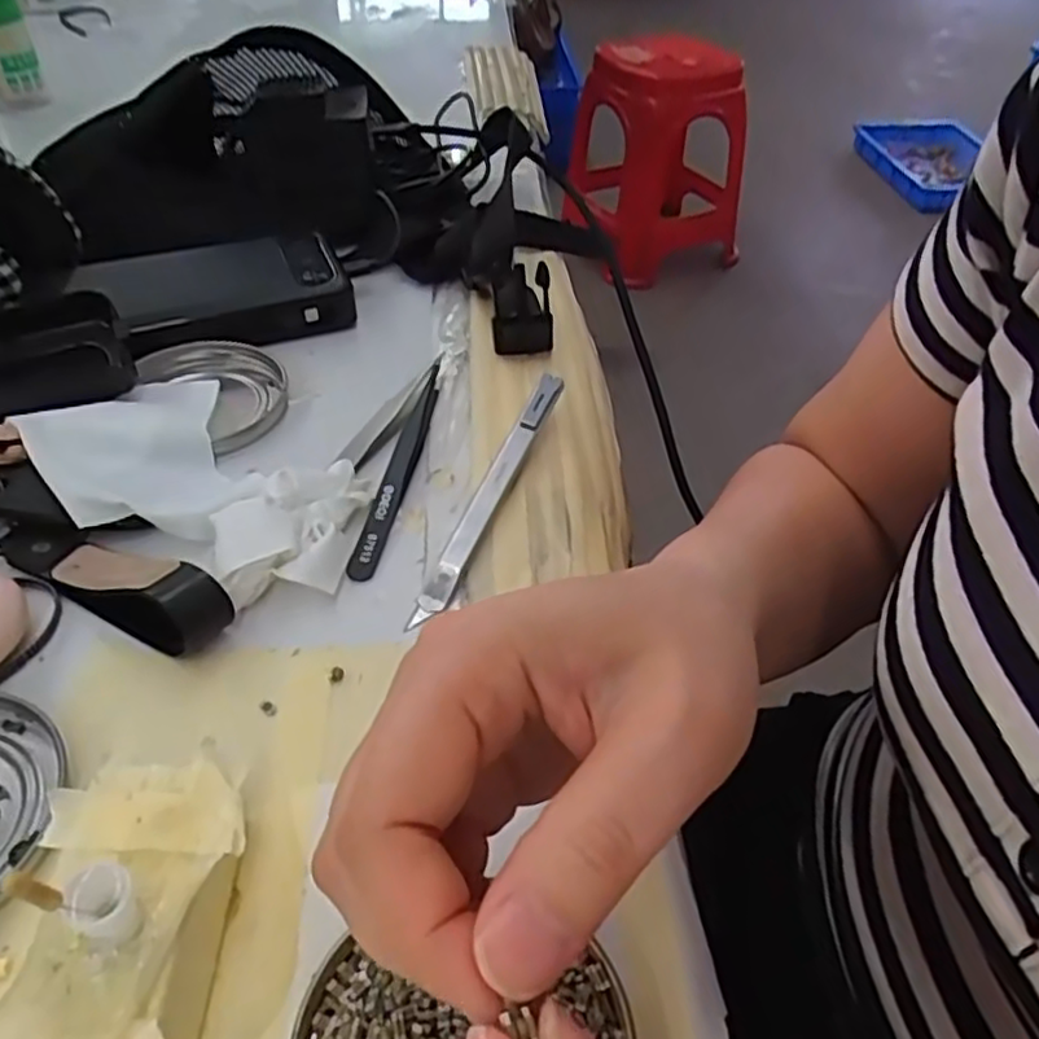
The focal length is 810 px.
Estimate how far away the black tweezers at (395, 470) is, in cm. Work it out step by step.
Edges: (440, 358), (353, 581)
True size across the view ≈ 10.3 cm
Size in the image = sqrt((440 - 353)^2 + (581 - 358)^2) = 239 px
Distance from the camera = focal length * true size / size in the image = 810 * 10.3 / 239 = 34.9 cm
